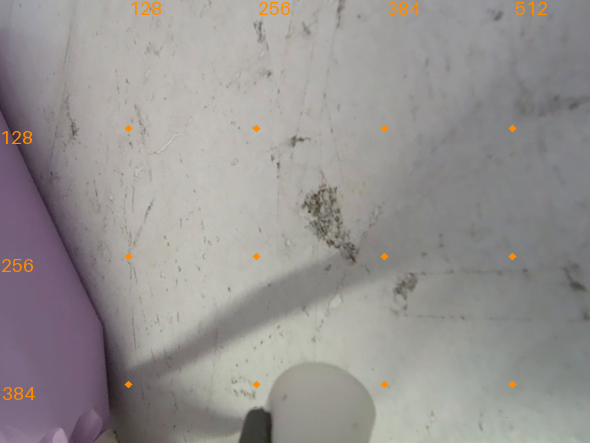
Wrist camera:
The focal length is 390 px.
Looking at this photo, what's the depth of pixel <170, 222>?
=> 18.9cm.
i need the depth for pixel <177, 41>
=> 17.2cm.
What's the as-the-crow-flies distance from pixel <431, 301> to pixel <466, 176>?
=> 3.6cm.
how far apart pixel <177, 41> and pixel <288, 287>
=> 11.3cm.
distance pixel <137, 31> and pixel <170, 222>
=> 9.1cm.
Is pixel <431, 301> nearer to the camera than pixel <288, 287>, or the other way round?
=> Pixel <431, 301>.
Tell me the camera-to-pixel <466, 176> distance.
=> 11.2cm.
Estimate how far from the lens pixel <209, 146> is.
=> 16.8cm.
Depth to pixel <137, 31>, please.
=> 18.7cm.
